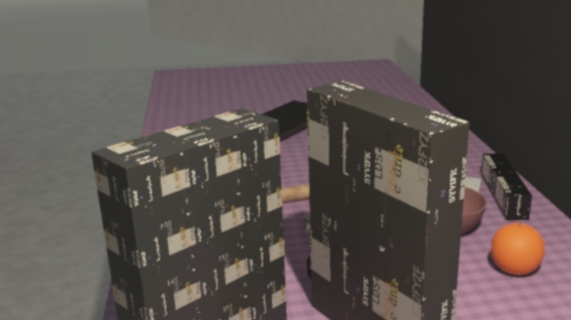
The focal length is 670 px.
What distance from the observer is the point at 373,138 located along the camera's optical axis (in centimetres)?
67.7

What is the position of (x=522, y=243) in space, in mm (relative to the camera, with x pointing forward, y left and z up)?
(874, -316, -112)

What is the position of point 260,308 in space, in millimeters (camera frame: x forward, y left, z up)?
(763, 28, -167)

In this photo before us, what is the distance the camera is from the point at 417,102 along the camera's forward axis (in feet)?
5.45

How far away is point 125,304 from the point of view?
0.68 metres

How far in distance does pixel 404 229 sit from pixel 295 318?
23.9cm

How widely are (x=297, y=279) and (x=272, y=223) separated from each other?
20.9 centimetres

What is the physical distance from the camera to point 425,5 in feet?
6.67

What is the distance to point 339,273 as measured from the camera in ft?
2.59

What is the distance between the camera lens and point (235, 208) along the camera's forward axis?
0.70 m

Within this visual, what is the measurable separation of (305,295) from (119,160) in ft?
1.21

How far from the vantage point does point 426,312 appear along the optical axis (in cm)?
68.3

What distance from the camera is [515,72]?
4.746 feet

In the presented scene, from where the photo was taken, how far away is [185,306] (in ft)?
2.25

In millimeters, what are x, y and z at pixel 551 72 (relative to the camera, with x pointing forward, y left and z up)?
(1287, -525, 174)

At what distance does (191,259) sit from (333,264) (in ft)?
0.64

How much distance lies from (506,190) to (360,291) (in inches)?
16.20
